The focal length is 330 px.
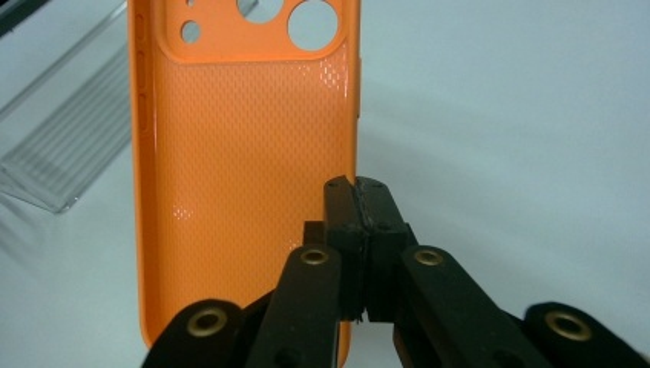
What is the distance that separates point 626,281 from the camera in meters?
0.162

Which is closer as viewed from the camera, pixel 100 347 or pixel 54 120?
pixel 100 347

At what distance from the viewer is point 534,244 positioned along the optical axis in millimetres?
177

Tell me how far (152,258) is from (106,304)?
0.134 meters

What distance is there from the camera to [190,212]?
10.4 cm

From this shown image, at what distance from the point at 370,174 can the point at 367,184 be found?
0.122 m

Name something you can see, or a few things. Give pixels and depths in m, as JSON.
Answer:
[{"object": "case", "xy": [246, 177], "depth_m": 0.101}, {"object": "tray", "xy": [69, 138], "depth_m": 0.268}]

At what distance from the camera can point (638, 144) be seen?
0.192 m

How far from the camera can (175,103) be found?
0.100 m

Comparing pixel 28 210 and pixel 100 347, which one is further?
pixel 28 210

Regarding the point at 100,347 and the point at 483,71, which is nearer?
the point at 100,347

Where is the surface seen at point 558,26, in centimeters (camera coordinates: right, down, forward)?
(17.1, -11.5, 24.2)

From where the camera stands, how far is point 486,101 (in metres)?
0.223

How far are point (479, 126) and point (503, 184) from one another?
0.141 feet

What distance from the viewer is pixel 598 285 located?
0.163m

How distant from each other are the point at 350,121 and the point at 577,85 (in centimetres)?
20.9

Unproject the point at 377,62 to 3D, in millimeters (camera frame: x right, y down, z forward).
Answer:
(41, -93, 255)

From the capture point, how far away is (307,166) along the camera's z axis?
9.8cm
